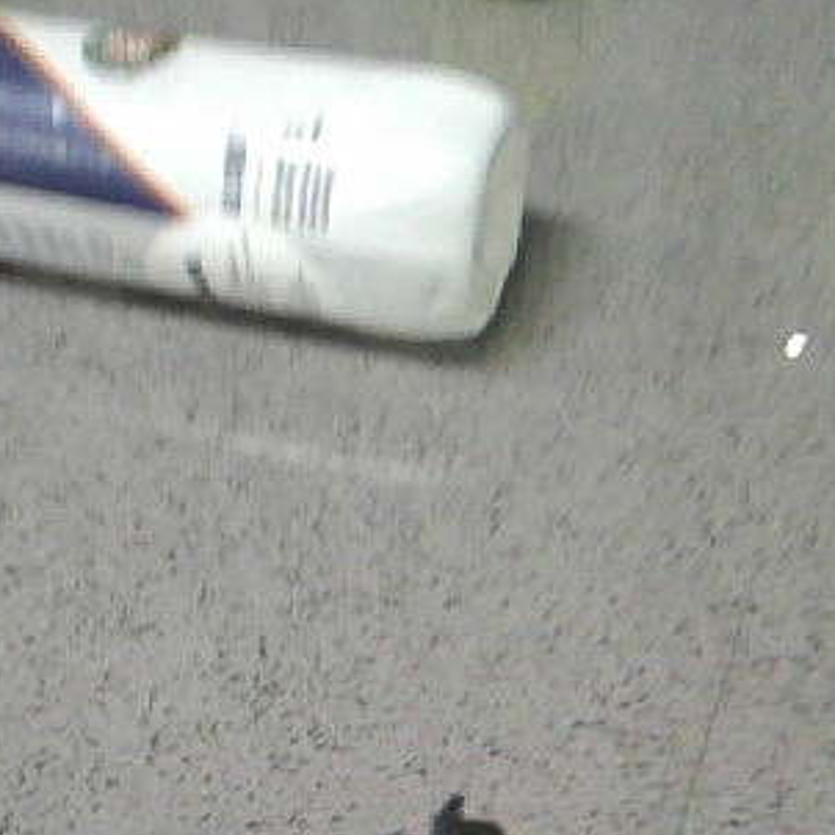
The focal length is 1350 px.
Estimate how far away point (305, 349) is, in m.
0.417
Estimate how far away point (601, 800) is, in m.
0.315
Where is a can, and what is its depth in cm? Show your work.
Position in the image: (338, 189)
Edges: (153, 288), (186, 36)
Apparent span = sqrt((186 - 153)^2 + (288 - 36)^2) = 254 px
True span: about 7.0 cm
Distance from the camera = focal length * true span / apparent span = 1350 * 7.0 / 254 = 37.2 cm
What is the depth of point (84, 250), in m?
0.394
